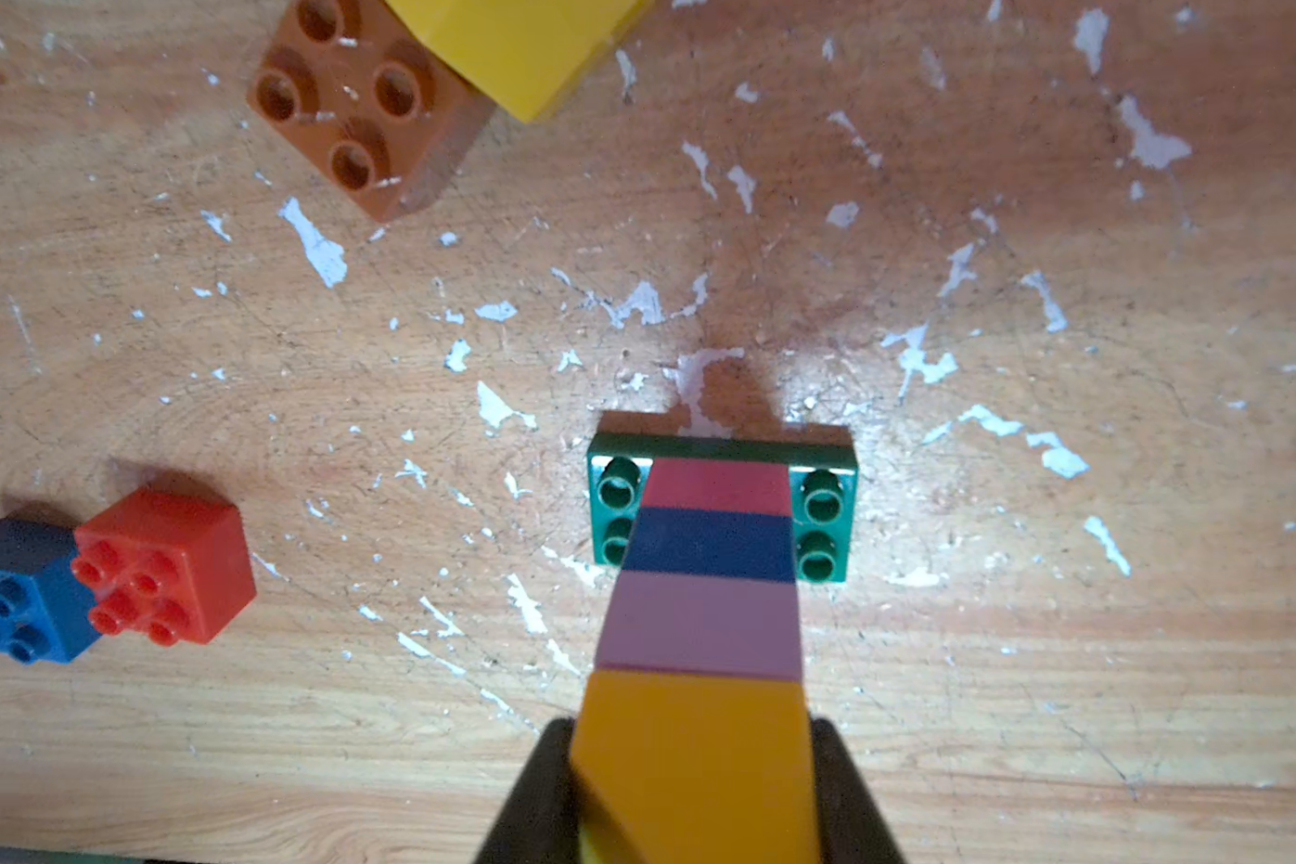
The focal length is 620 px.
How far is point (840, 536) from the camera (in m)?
0.148
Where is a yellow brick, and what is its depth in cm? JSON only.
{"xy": [688, 755], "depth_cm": 8.0}
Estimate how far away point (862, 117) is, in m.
0.122
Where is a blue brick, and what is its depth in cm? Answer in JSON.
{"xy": [8, 586], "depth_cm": 17.4}
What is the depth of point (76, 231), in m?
0.151
